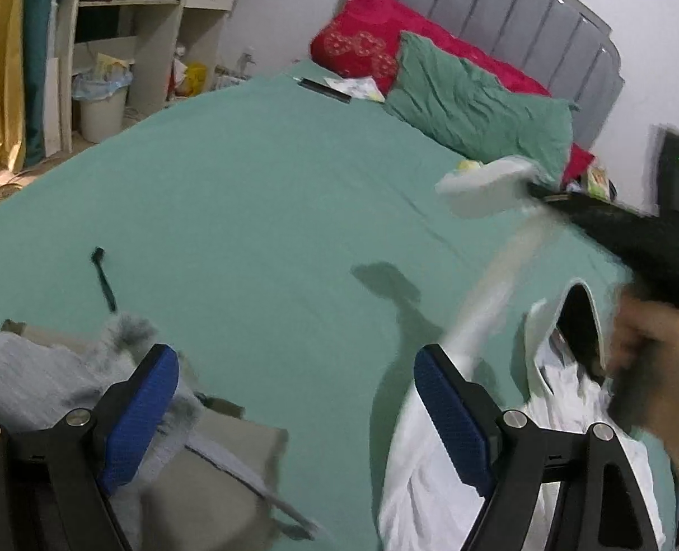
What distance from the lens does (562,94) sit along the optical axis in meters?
1.225

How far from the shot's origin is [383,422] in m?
0.263

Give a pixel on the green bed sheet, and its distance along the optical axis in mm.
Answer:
(243, 222), 357 mm

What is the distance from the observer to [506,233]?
2.064 ft

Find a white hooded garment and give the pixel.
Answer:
[574, 424]

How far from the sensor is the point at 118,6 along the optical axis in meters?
0.892

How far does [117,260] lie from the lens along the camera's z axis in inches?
10.06

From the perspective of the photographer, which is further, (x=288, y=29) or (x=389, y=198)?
(x=288, y=29)

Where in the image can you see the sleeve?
(491, 301)

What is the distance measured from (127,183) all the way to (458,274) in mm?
429

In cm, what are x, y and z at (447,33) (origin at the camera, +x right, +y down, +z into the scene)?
(44.8, -90.5, 104.3)

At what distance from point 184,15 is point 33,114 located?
2.729 feet

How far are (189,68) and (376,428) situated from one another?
1554 mm

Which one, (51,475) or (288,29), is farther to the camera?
(288,29)

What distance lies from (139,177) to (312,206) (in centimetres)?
21.5

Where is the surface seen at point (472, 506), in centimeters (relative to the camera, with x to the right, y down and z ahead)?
(11.5, 18.8, 22.2)

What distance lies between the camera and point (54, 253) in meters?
0.227

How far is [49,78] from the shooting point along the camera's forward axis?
66.4 centimetres

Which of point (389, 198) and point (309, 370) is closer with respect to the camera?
point (309, 370)

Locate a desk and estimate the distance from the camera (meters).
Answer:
(144, 20), 0.950 meters

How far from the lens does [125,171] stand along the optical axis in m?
0.331
